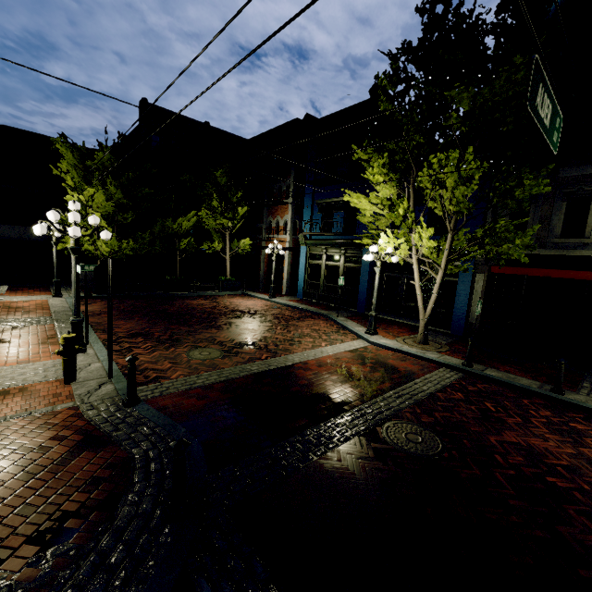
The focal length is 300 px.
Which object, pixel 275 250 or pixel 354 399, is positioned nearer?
pixel 354 399

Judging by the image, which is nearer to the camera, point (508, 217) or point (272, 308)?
point (508, 217)

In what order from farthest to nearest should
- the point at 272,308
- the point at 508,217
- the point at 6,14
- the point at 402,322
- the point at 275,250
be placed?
the point at 6,14, the point at 275,250, the point at 272,308, the point at 402,322, the point at 508,217

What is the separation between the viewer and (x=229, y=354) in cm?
852

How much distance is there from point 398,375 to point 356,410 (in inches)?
100

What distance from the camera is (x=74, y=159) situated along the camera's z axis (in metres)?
14.2

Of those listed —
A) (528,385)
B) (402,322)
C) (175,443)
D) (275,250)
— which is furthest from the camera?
(275,250)

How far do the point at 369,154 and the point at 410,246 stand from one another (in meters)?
3.93

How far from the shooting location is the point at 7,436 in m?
4.20

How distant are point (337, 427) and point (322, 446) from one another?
24.8 inches

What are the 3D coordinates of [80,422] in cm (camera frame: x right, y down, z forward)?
(-338, 198, 465)

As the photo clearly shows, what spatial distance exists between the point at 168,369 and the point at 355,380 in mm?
4582

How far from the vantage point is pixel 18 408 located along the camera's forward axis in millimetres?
4895

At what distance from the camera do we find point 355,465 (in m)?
4.32

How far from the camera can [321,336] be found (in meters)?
11.3

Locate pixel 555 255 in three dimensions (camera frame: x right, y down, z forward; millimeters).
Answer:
(8896, -1380, 10148)

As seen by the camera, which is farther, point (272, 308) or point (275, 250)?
point (275, 250)

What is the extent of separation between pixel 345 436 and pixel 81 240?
1562 centimetres

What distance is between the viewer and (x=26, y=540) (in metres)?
2.89

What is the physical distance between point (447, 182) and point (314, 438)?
8.33m

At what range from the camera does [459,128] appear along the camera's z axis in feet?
29.6

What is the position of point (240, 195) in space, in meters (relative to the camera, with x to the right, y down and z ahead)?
(-3.74, -6.82, 20.12)

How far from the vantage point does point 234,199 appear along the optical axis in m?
19.3
